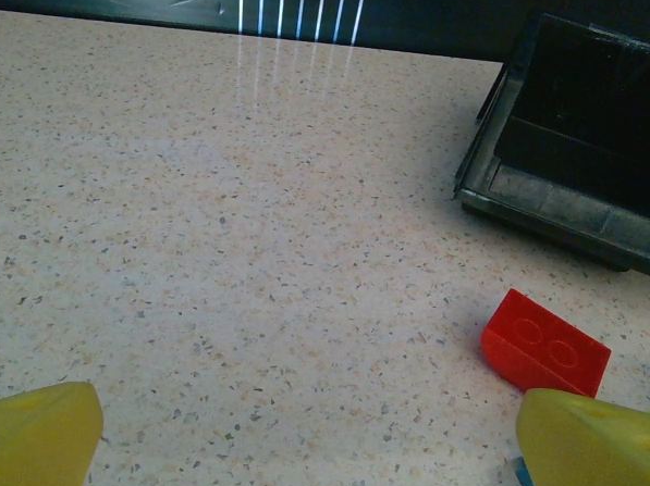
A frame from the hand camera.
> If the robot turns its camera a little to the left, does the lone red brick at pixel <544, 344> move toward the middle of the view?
no
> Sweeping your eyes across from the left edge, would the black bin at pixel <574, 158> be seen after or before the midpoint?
after
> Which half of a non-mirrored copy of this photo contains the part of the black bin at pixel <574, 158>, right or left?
right
